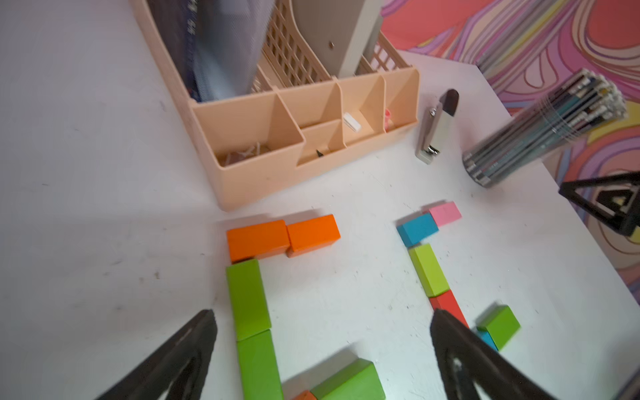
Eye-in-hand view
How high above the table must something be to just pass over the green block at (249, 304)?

3 centimeters

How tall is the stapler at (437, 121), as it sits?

5 centimeters

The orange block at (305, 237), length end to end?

6 centimeters

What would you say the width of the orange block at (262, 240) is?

3 centimeters

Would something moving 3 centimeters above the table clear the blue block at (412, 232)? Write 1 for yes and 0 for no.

1

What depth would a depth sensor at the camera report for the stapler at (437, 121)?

40 centimeters

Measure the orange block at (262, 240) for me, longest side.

6 centimeters

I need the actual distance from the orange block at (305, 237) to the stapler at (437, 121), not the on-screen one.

32 centimeters

